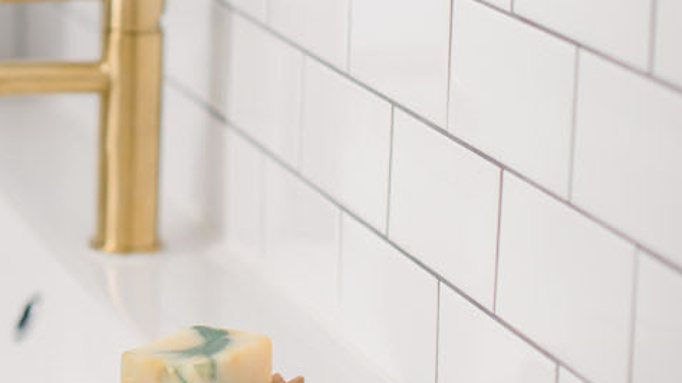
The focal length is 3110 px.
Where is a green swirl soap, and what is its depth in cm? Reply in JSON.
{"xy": [198, 369], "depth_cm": 154.6}
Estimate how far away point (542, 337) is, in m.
1.48
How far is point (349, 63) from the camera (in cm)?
169.4
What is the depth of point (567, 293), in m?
1.45
